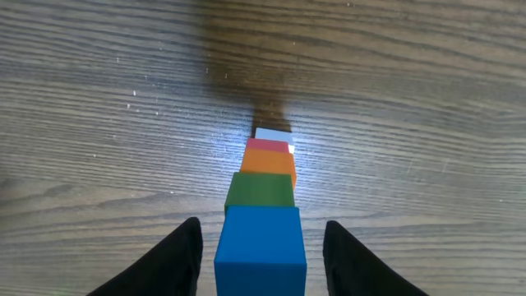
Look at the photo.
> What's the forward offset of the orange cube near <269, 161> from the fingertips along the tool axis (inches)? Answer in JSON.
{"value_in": 1.6}
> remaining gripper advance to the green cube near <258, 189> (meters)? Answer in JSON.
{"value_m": 0.013}
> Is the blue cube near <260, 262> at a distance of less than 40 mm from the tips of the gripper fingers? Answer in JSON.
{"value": true}
